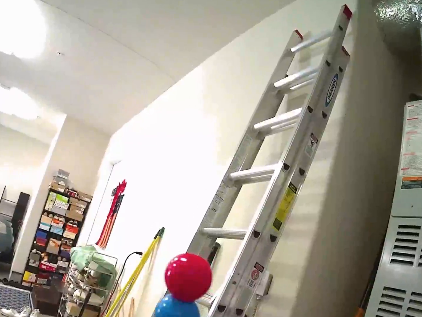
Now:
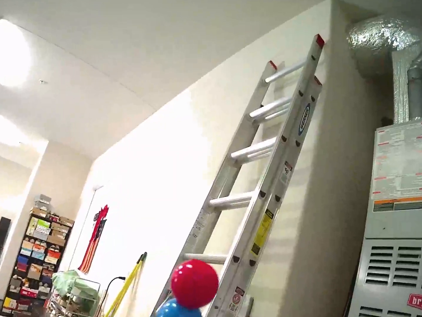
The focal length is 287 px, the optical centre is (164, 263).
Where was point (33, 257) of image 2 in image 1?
[52, 231]
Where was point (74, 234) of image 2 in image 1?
[92, 209]
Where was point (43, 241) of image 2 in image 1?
[61, 216]
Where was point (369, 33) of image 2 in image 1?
[397, 8]
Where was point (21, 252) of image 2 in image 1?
[39, 227]
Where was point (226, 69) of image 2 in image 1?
[250, 38]
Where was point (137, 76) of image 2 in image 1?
[157, 46]
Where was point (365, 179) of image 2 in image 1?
[394, 155]
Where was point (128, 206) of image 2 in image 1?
[146, 181]
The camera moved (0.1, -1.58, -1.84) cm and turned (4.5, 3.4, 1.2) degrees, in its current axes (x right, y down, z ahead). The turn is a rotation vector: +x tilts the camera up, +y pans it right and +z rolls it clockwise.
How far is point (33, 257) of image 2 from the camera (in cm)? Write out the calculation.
Match in image 1: (52, 231)
Lens distortion: small
Without the rotation = (52, 231) rotated by (-4.5, -3.4, -1.2) degrees = (32, 256)
Disparity in x = 32 - 33 = -1 px, too small to triangulate
Depth by eye: about 504.5 cm
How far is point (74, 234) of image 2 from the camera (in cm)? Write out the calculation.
Match in image 1: (92, 209)
Lens distortion: small
Without the rotation = (92, 209) rotated by (-4.5, -3.4, -1.2) degrees = (74, 233)
Disparity in y = 233 - 234 = -1 px, too small to triangulate
Depth by eye: about 494.5 cm
